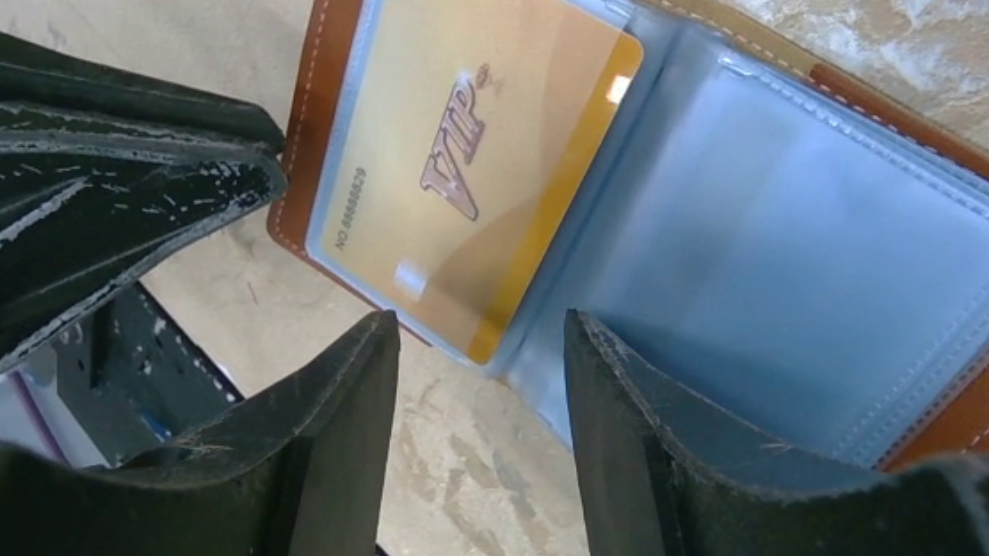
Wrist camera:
Along the horizontal axis of the image, is the tan-gold credit card left or right of the card holder at 803,249? -> left
Relative to the tan-gold credit card, is the card holder at 803,249 up or down in the image? -> down
Suppose the gripper extends 60mm forward. Do the fingertips end up beyond the point level with the tan-gold credit card? Reply YES or NO. -> YES
